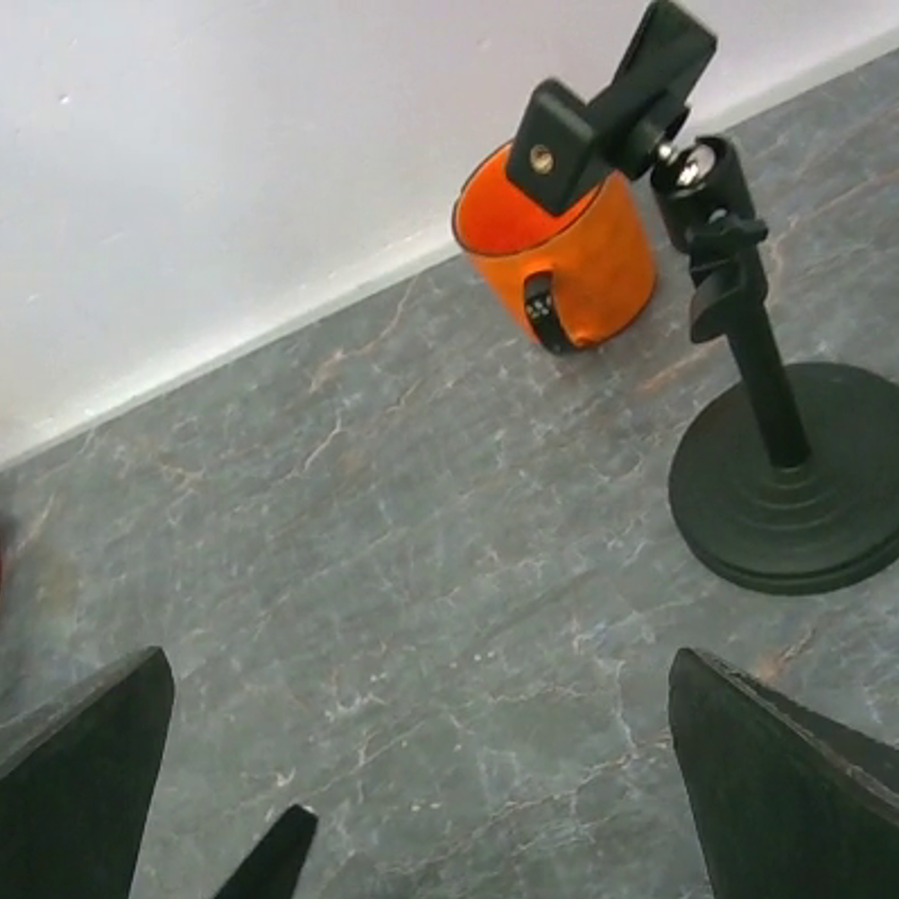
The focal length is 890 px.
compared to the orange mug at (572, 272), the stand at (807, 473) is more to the right in this shot.
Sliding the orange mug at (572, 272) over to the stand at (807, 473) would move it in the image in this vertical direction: down.
